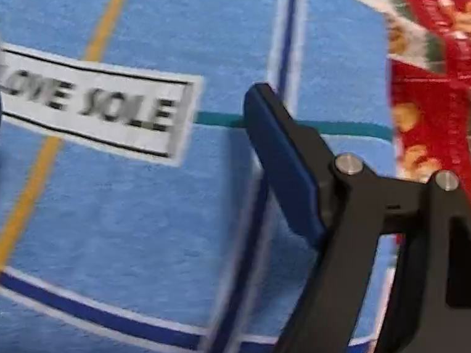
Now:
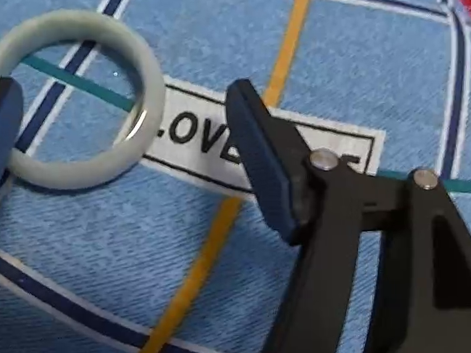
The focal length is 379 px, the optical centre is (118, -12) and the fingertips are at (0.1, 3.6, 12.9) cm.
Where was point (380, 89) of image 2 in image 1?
[197, 38]
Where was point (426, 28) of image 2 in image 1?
out of view
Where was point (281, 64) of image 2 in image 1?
[104, 26]
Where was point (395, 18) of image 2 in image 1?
out of view
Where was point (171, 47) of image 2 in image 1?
[13, 20]
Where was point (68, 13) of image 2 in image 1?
out of view
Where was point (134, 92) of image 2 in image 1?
out of view
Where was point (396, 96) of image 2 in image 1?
[215, 43]
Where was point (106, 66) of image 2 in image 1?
out of view
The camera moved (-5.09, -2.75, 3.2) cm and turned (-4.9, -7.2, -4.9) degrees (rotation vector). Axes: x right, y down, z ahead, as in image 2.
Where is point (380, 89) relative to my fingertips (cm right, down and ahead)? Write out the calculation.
Match in image 1: (197, 38)
Lens distortion: too large to triangulate
Depth ≈ 11.7 cm
Right of the camera ≈ 10.1 cm
Down from the camera ≈ 3.9 cm
Offset = (right, down, depth) - fingertips = (10.1, 3.9, 11.7) - (0.1, 3.6, 12.9) = (10.0, 0.3, -1.2) cm
Would the fingertips close on that exact spot? no
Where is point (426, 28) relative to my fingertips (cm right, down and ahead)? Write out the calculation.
Match in image 1: out of view, so can't triangulate
Depth ≈ 12.2 cm
Right of the camera ≈ 13.2 cm
Down from the camera ≈ 1.7 cm
Offset = (right, down, depth) - fingertips = (13.2, 1.7, 12.2) - (0.1, 3.6, 12.9) = (13.1, -1.9, -0.7) cm
Would the fingertips close on that exact spot? no
